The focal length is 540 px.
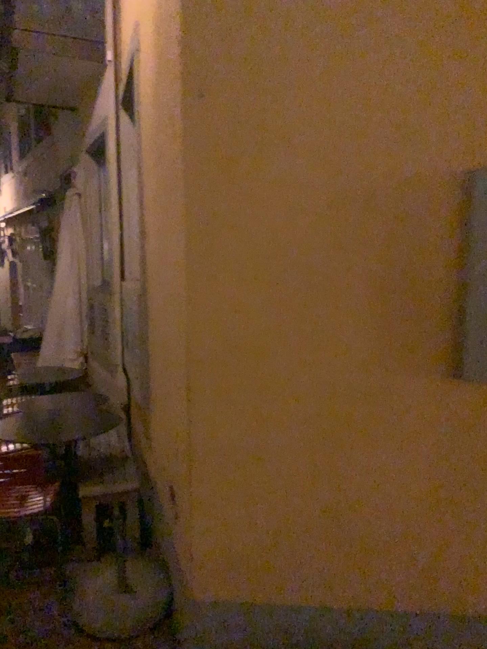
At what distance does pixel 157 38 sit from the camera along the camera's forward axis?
2.77 meters

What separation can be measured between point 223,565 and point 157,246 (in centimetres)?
165

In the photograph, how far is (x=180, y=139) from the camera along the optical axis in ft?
6.16

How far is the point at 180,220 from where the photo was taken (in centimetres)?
192

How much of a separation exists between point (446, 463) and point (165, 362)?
1.52 m

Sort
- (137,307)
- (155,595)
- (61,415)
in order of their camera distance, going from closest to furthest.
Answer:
1. (155,595)
2. (137,307)
3. (61,415)

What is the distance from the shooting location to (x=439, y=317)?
6.10 feet

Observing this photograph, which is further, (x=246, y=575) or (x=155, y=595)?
(x=155, y=595)

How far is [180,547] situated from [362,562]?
2.76ft

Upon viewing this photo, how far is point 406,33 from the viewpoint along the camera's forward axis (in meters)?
1.75

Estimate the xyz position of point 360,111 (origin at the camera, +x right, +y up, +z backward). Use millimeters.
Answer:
(394, 689, -1797)

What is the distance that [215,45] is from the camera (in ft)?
5.94

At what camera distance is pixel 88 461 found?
3578 millimetres

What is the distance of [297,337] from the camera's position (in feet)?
6.29

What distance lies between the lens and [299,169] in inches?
72.5

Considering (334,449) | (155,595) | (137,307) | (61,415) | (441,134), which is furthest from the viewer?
(61,415)

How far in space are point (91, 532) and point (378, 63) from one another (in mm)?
2850

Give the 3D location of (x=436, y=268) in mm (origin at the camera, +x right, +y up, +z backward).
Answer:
(665, 167, -1842)

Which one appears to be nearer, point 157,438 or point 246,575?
point 246,575

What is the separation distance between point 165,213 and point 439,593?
2.06 meters

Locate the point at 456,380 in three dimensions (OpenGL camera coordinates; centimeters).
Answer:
(75, -22, -188)

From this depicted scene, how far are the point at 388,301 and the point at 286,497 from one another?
2.65ft

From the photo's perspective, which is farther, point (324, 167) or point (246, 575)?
point (246, 575)
